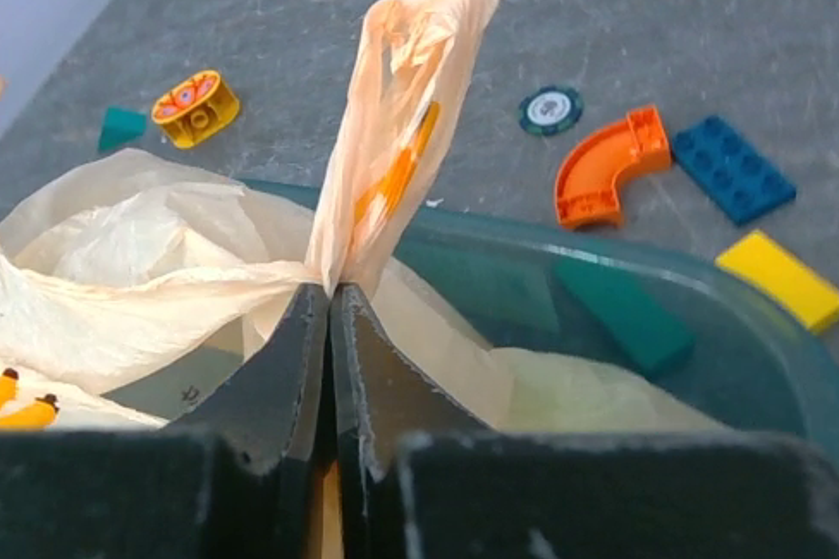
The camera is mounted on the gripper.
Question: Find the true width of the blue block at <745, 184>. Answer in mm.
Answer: Approximately 32 millimeters.

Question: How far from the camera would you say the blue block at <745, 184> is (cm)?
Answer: It's roughly 36.9 centimeters from the lens.

